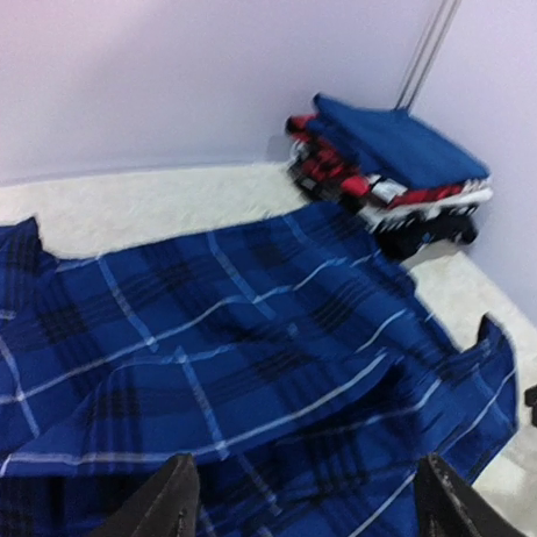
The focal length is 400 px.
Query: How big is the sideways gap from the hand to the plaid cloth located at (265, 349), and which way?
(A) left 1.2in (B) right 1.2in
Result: (A) left 1.2in
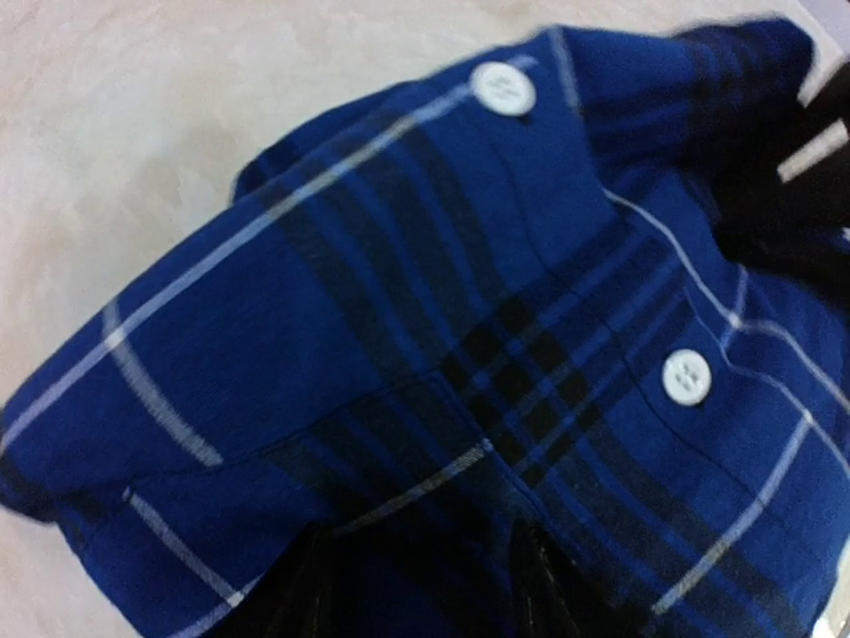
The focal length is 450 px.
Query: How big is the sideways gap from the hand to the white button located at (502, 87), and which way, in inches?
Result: right 0.7in
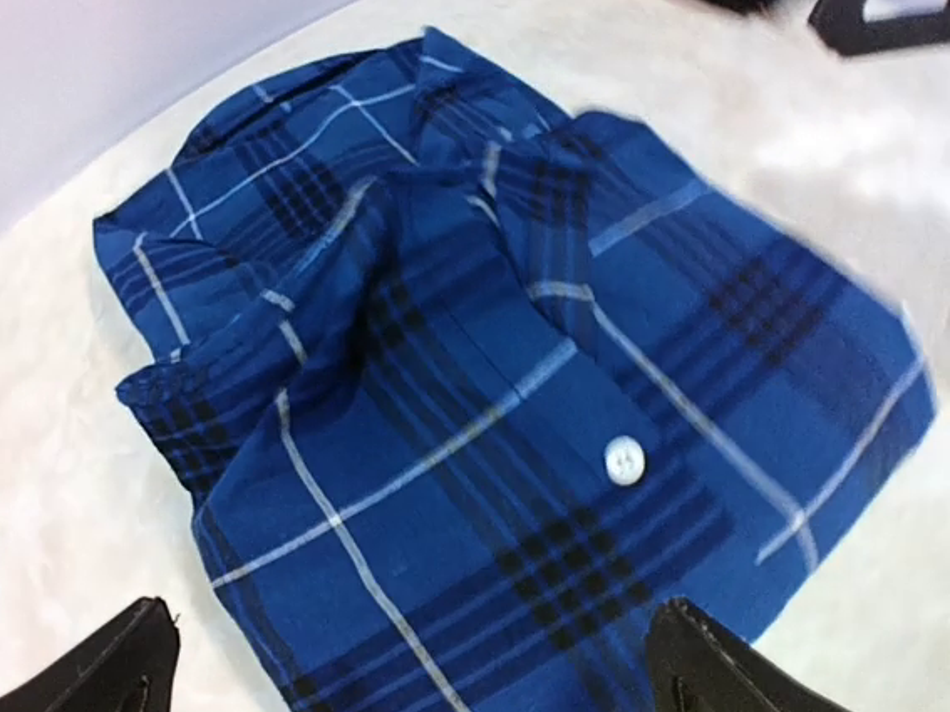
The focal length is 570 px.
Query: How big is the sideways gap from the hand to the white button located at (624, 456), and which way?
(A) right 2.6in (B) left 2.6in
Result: (A) right 2.6in
